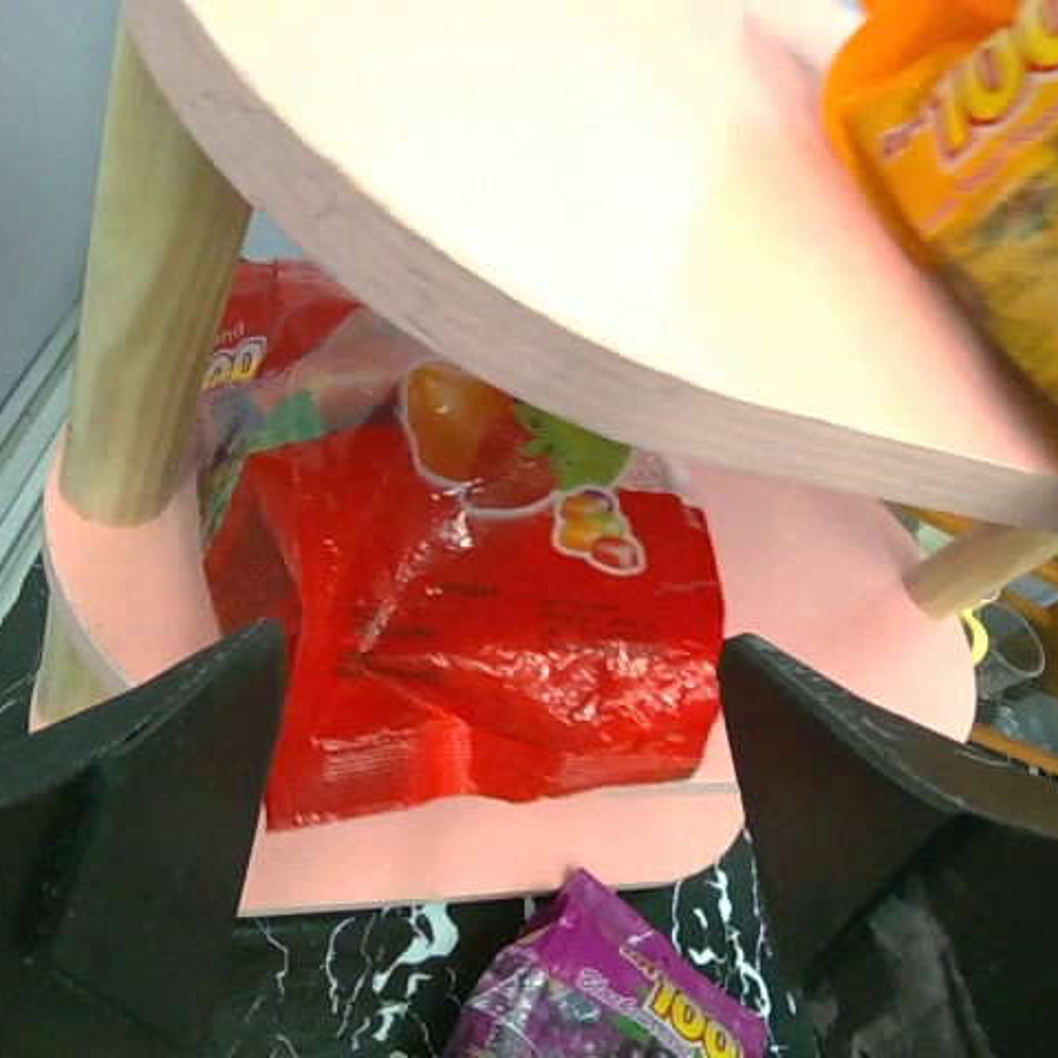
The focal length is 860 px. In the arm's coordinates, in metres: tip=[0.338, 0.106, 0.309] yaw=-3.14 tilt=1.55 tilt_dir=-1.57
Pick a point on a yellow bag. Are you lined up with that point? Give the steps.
Yellow bag: at (1030, 142)
Going straight down, the gripper lands at: (368, 800)
Gap right in the image ≈ 0.059 m
Gap up in the image ≈ 0.072 m
Image right, in the arm's axes = (cos(yaw), sin(yaw)) = (cos(-3.14), sin(-3.14)) = (-1.000, -0.002)
Image up, in the arm's axes = (-sin(yaw), cos(yaw)) = (0.002, -1.000)
Move = gap right * image right + gap up * image up = 0.059 * (-1.000, -0.002) + 0.072 * (0.002, -1.000) = (-0.059, -0.072) m
Target = tip + move = (0.338, 0.106) + (-0.059, -0.072) = (0.279, 0.034) m
Length of the move = sqrt((-0.059)^2 + (-0.072)^2) = 0.093 m
Lined up (within 0.02 m)? 0.093 >= 0.02, so no
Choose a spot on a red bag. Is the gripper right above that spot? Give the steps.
Red bag: at (501, 611)
Going straight down, the gripper lands at: (368, 800)
Gap right in the image ≈ 0.023 m
Gap up in the image ≈ 0.048 m
Image right, in the arm's axes = (cos(yaw), sin(yaw)) = (cos(-3.14), sin(-3.14)) = (-1.000, -0.002)
Image up, in the arm's axes = (-sin(yaw), cos(yaw)) = (0.002, -1.000)
Move = gap right * image right + gap up * image up = 0.023 * (-1.000, -0.002) + 0.048 * (0.002, -1.000) = (-0.023, -0.048) m
Target = tip + move = (0.338, 0.106) + (-0.023, -0.048) = (0.315, 0.058) m
Length of the move = sqrt((-0.023)^2 + (-0.048)^2) = 0.053 m
Lined up (within 0.02 m)? 0.053 >= 0.02, so no
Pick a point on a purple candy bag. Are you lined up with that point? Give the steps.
Purple candy bag: at (589, 981)
Going straight down, the gripper lands at: (368, 800)
Gap right in the image ≈ 0.152 m
Gap up in the image ≈ 0.007 m, ignoring height (the point only appears below the landing spot because of the viewpoint)
Image right, in the arm's axes = (cos(yaw), sin(yaw)) = (cos(-3.14), sin(-3.14)) = (-1.000, -0.002)
Image up, in the arm's axes = (-sin(yaw), cos(yaw)) = (0.002, -1.000)
Move = gap right * image right + gap up * image up = 0.152 * (-1.000, -0.002) + 0.007 * (0.002, -1.000) = (-0.152, -0.007) m
Target = tip + move = (0.338, 0.106) + (-0.152, -0.007) = (0.186, 0.099) m
Length of the move = sqrt((-0.152)^2 + (-0.007)^2) = 0.152 m
Lined up (within 0.02 m)? 0.152 >= 0.02, so no
